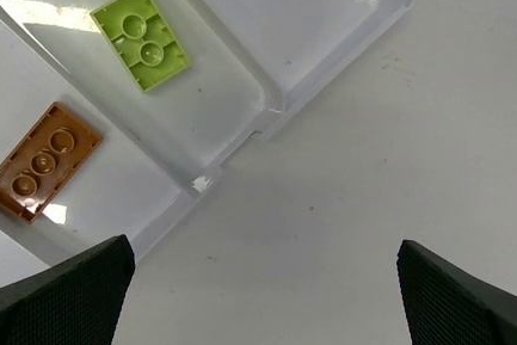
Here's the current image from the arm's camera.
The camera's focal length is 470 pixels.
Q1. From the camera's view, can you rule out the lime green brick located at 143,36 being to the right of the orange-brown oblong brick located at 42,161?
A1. No.

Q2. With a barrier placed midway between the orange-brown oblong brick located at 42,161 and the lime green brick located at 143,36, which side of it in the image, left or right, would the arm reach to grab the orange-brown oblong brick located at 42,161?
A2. Left.

